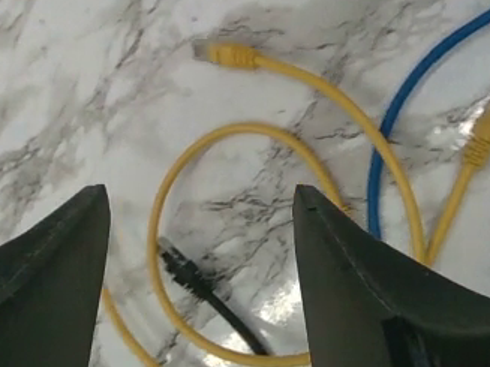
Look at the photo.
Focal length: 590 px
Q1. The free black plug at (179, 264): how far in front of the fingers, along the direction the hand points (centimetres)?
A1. 7.6

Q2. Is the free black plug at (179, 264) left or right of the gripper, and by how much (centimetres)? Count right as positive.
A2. -1.9

